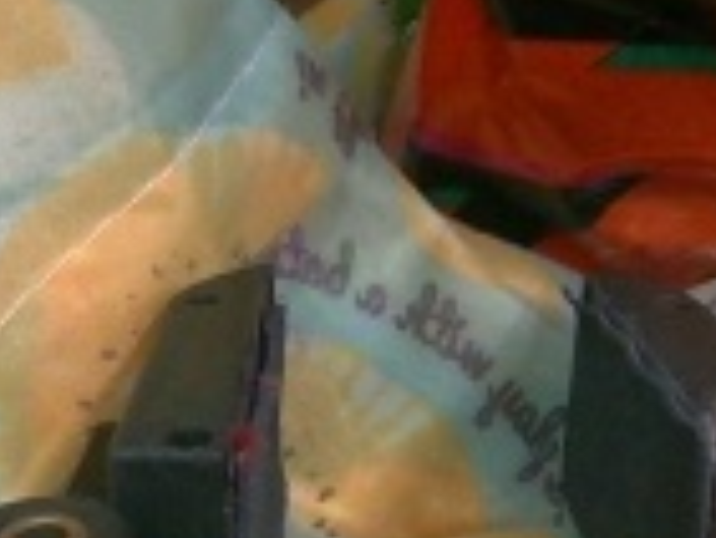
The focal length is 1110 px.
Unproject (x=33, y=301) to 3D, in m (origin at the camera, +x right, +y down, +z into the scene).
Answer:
(-0.033, 0.003, 0.111)

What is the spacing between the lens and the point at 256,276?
4.34 inches

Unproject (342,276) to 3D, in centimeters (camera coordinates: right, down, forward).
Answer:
(-0.2, 0.1, 12.3)

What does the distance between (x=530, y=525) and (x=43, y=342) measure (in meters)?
0.052

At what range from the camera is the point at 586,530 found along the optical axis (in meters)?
0.097

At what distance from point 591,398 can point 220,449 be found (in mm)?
38

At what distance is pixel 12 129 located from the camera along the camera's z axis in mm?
110

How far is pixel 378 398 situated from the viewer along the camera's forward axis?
114 millimetres

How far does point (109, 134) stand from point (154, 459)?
0.050m

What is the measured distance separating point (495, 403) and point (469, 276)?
1.5cm

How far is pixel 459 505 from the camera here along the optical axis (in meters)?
0.110

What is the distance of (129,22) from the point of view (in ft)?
0.375

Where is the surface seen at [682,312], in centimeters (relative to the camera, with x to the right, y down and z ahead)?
(2.8, 0.4, 9.6)

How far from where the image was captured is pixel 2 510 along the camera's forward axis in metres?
0.072

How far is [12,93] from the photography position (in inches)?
4.33

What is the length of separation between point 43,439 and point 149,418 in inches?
0.97

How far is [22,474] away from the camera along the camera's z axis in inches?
3.79

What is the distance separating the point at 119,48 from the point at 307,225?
1.08 inches
